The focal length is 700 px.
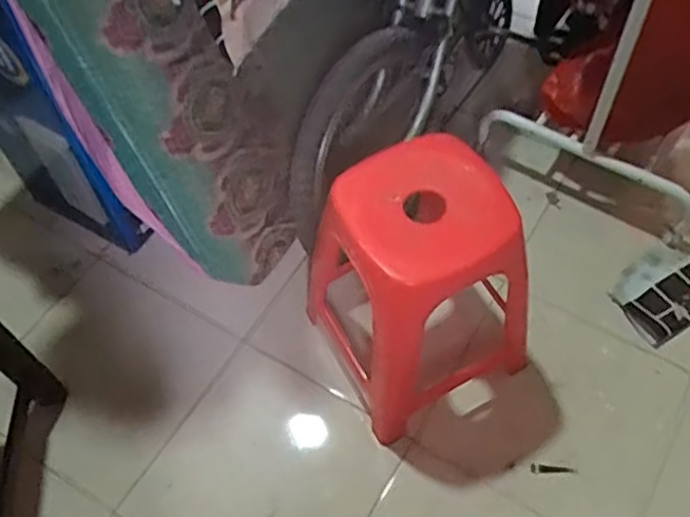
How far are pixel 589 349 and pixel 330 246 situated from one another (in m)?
0.55

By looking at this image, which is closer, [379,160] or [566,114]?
[379,160]

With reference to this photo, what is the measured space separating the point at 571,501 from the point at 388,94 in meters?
0.85

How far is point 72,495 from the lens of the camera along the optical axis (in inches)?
49.56

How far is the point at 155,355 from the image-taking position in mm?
1591

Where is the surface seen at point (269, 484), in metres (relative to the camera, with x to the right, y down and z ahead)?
(-0.140, 0.421, 1.301)

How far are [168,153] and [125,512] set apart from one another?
0.65 meters

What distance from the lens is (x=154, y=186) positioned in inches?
51.39

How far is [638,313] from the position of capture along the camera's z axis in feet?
4.71

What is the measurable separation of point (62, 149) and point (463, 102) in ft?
2.85

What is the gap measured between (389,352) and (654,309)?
61.7 centimetres

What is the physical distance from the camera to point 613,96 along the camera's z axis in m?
1.33

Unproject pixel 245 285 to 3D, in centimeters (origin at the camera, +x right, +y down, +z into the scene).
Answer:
(-21.4, 5.8, 149.7)

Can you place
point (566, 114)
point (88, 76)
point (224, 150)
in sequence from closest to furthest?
point (88, 76)
point (224, 150)
point (566, 114)

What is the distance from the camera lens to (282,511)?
1.27 metres

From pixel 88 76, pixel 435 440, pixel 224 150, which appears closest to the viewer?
pixel 88 76

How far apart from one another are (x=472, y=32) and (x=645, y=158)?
0.46m

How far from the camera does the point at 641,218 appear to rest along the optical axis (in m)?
1.59

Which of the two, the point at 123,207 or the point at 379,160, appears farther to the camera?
the point at 123,207

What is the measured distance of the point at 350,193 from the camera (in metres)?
1.11

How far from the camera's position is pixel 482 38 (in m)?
1.51

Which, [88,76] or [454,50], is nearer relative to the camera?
[88,76]

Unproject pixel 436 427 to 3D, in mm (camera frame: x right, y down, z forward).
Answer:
(175, 324, 1337)
